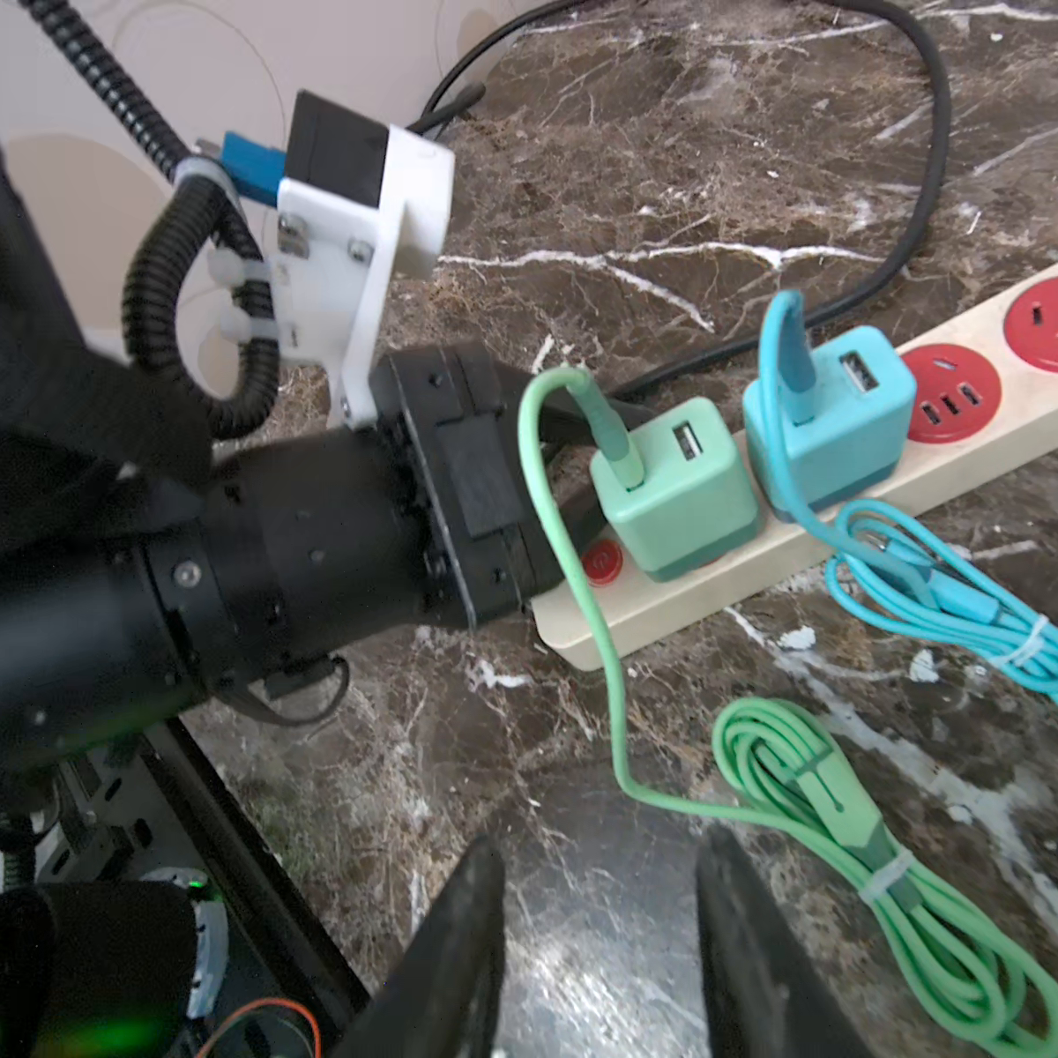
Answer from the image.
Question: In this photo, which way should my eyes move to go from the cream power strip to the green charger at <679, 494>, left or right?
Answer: left

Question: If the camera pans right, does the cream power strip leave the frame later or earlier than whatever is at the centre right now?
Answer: later

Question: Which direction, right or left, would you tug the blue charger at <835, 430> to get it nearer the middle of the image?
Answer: left

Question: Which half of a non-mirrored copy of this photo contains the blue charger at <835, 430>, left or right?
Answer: right

